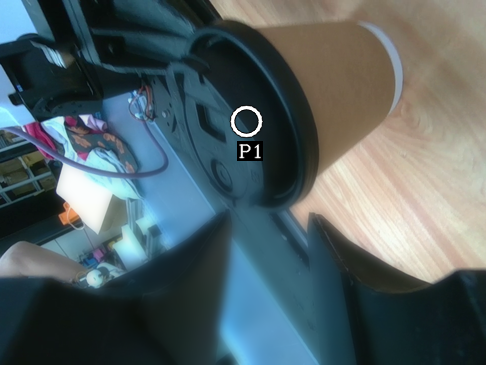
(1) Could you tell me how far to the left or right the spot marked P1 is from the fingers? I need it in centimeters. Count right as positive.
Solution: -0.8
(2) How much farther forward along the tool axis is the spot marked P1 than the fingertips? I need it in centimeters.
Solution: 0.8
